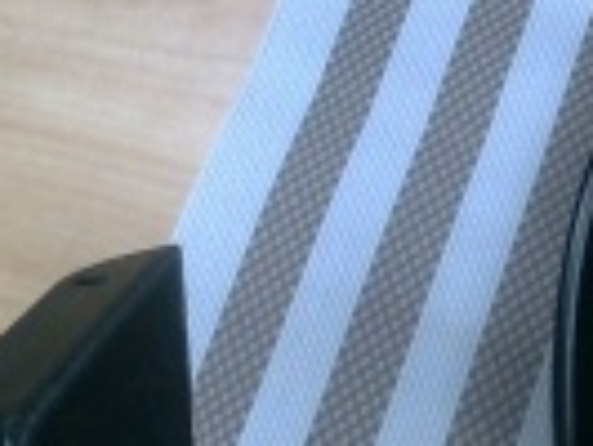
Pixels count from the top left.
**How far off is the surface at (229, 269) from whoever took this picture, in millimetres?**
The surface at (229, 269) sits about 180 millimetres away.

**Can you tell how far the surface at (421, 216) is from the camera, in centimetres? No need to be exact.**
It's about 18 centimetres away.

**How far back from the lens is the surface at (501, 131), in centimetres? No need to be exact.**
It's 18 centimetres away.

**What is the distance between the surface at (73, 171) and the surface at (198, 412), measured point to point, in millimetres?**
Roughly 54 millimetres in a straight line.

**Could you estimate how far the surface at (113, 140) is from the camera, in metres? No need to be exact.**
It's about 0.19 metres away.

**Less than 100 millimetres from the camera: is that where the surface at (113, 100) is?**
no

